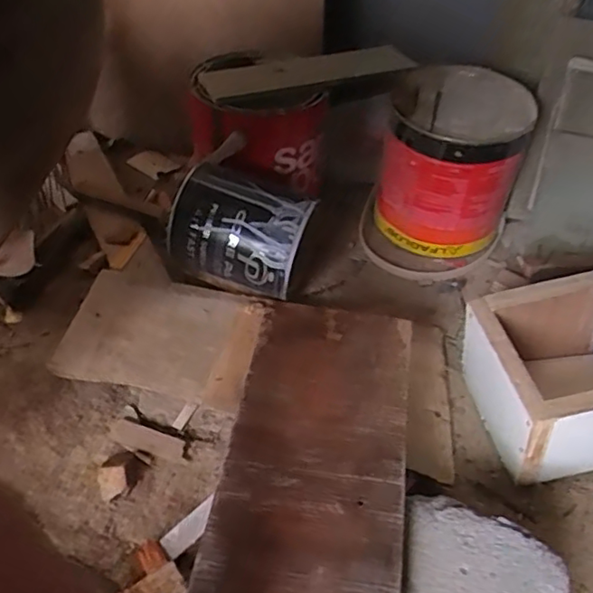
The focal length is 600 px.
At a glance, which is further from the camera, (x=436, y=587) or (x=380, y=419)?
(x=380, y=419)

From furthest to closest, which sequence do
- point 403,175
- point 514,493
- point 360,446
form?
point 403,175 > point 514,493 > point 360,446

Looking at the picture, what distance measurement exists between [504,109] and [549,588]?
0.46 m

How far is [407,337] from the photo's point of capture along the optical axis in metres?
0.49

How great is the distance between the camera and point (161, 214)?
68.3 cm

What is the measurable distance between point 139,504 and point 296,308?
197 millimetres

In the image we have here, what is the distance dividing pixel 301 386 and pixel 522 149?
0.36 m

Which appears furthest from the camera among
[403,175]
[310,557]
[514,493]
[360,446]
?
[403,175]

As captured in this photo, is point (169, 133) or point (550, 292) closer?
point (550, 292)

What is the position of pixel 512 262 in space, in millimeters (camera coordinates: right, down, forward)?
(247, -39, 684)

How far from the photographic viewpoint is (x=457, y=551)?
1.241 ft

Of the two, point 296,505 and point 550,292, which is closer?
point 296,505

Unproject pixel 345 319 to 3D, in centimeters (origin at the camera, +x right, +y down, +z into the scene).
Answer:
(4.1, 1.9, 50.4)

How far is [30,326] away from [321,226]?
1.063 ft

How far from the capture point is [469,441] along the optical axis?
522 millimetres

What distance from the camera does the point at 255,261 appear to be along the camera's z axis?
0.57 m

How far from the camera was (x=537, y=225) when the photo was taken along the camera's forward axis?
692 millimetres

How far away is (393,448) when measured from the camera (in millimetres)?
408

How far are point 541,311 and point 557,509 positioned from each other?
0.16 m

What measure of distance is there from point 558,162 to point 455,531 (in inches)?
18.36

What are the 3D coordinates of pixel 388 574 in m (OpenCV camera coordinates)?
(0.053, 0.162, 0.348)

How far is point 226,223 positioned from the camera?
1.844 feet

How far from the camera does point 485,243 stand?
0.69 metres
